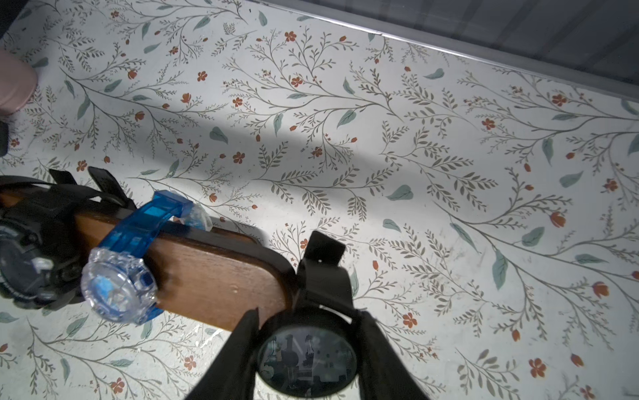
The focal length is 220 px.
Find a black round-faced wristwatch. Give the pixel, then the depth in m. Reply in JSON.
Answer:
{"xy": [308, 360], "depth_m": 0.083}

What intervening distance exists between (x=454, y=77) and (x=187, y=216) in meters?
0.364

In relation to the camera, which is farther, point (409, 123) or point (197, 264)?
point (409, 123)

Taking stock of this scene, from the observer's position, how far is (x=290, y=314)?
85 millimetres

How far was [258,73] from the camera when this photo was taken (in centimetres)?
33.2

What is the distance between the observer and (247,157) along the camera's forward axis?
0.305m

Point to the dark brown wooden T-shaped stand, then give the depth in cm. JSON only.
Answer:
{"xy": [215, 277], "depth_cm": 12.1}

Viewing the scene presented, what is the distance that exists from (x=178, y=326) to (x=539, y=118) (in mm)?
514

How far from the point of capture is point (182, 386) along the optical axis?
25.2 centimetres

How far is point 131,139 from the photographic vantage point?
324 mm

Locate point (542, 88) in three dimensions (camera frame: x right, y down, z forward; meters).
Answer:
(0.310, -0.133, 0.296)

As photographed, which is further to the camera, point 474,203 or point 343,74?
point 343,74

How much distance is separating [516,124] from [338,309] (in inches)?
13.83

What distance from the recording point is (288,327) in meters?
0.081

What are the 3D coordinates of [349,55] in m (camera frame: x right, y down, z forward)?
(0.059, -0.192, 0.327)

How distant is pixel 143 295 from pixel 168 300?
16 millimetres

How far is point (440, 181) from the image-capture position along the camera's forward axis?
280 mm

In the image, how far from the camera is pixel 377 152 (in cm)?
29.4

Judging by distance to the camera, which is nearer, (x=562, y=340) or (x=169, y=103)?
(x=562, y=340)
